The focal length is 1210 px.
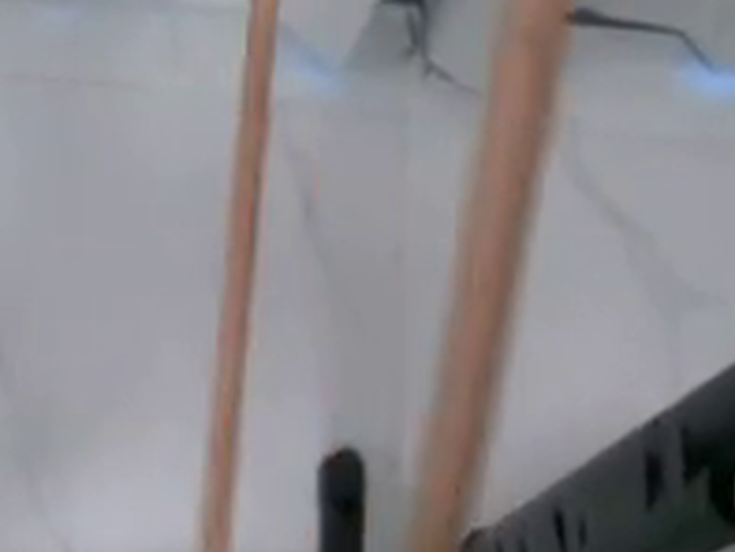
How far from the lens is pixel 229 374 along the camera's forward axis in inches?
42.30

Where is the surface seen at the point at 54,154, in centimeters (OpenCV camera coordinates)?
(-29.6, -11.5, 113.5)

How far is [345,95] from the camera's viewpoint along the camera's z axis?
3.965 feet

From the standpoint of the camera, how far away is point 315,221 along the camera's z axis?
1.152 metres

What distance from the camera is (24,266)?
3.569ft

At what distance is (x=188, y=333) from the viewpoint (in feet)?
3.577

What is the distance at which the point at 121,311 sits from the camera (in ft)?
3.567

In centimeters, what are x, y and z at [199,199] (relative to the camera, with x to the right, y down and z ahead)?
(-15.9, -7.1, 114.1)

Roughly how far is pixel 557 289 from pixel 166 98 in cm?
41.3

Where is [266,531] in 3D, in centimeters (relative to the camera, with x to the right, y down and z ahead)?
(-8.8, 22.2, 103.3)

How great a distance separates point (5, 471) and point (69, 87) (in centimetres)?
38.1

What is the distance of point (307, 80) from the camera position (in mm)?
1208

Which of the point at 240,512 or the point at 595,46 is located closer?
the point at 240,512

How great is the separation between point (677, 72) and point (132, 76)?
539 millimetres

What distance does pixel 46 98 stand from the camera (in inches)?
45.48

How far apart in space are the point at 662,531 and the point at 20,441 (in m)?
0.775

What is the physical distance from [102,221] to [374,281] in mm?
258

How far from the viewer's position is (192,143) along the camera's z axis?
3.811 feet

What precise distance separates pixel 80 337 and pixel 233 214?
0.604 ft
